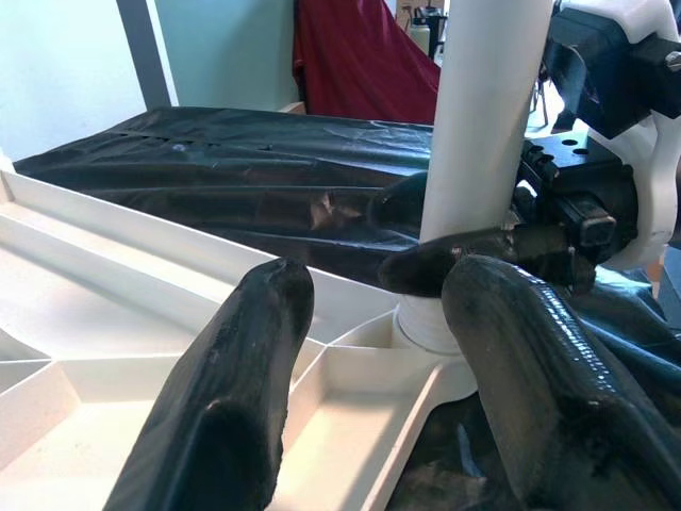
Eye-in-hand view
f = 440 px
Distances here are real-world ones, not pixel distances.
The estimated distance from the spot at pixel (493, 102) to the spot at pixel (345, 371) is 5.2 inches.
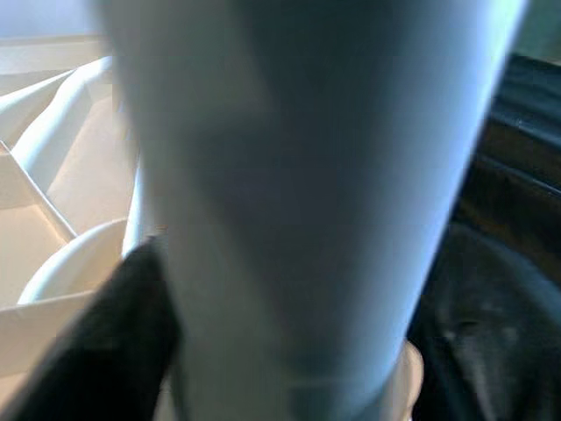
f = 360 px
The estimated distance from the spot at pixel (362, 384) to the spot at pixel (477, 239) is 1.3 inches.
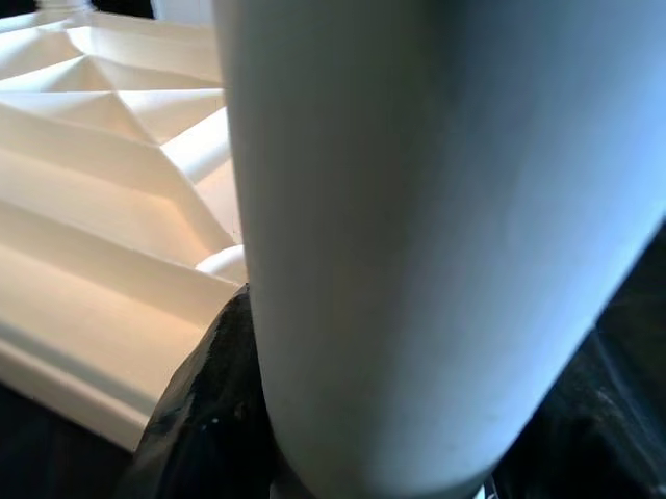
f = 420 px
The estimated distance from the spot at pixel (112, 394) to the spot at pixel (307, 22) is 5.3 inches.
